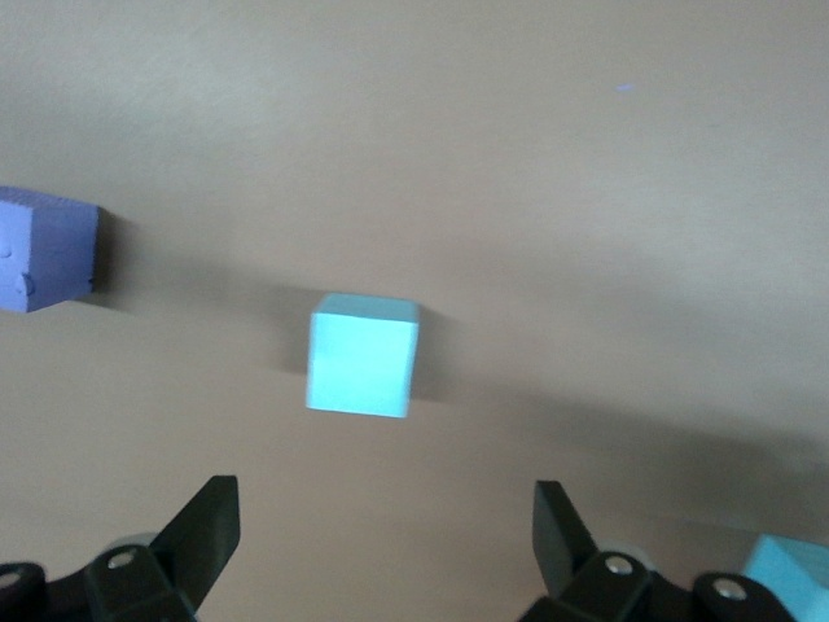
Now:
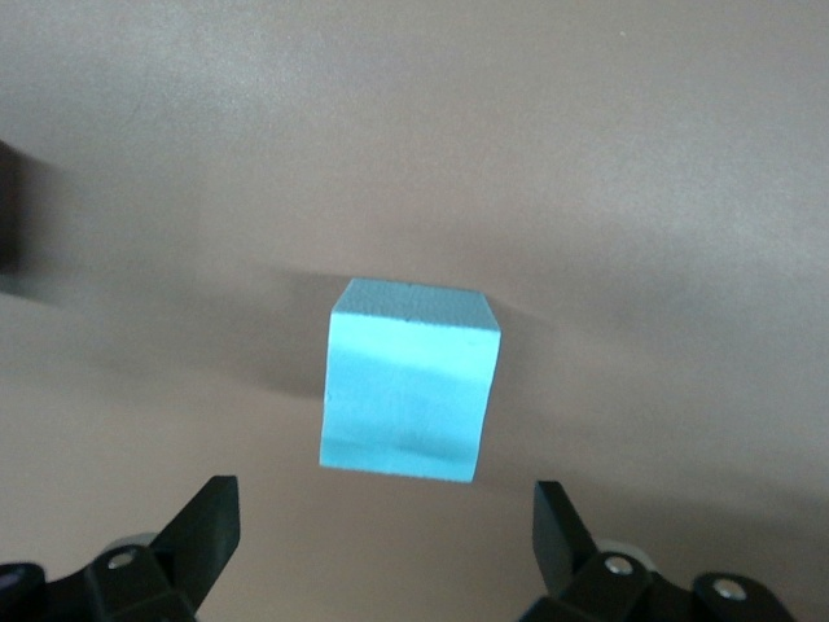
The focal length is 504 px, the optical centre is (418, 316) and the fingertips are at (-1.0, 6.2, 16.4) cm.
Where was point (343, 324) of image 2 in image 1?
[320, 321]
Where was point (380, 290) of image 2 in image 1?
[346, 300]
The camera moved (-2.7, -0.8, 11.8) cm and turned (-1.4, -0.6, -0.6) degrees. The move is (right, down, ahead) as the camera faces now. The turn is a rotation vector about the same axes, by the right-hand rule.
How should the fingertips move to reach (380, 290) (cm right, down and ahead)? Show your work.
In image 1: (346, 300)
Lens distortion: small
Without the rotation = (346, 300) rotated by (1.4, 0.6, 0.6) degrees = (352, 287)
Disparity in x = 352 − 380 = -28 px
Pixels from centre = 352 − 418 = -66 px
Depth = (focal length × move right − pixels from centre × move ahead) ÷ disparity = (504 × (-2.7) − (-66) × 11.8) ÷ (-28) = (-1360.8 − (-778.8)) ÷ (-28) = -582 ÷ (-28) = 20.8 cm
Right of the camera = (x − centre x) × depth ÷ focal length = (380 − 418) × 20.8 ÷ 504 = -1.6 cm
Down from the camera = (y − centre y) × depth ÷ focal length = (290 − 316) × 20.8 ÷ 504 = -1.1 cm
From the fingertips = (right, down, depth) − fingertips = (-1.6, -1.1, 20.8) − (-1.0, 6.2, 16.4) = (-0.6, -7.3, 4.4) cm
Between the fingers? no
